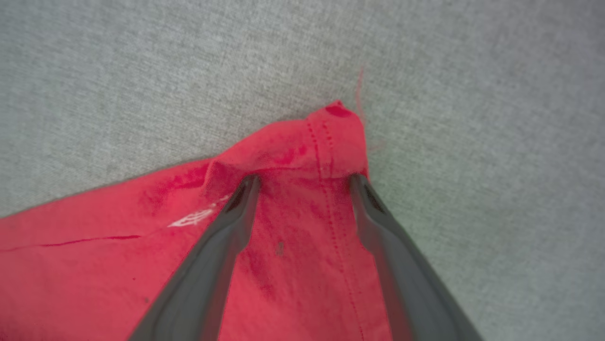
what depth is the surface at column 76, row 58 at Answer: 87 millimeters, roughly.
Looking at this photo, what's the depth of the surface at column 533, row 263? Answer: About 111 millimeters.
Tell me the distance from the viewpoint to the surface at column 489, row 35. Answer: The depth is 87 millimeters.
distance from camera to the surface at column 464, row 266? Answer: The surface at column 464, row 266 sits about 110 millimeters away.
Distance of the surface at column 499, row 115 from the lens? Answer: It's 94 millimeters away.
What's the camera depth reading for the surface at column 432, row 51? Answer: Estimated at 88 millimeters.
